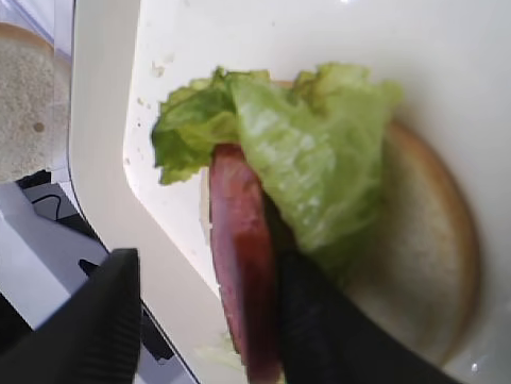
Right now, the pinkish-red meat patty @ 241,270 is 0.011 metres from the gripper tips.
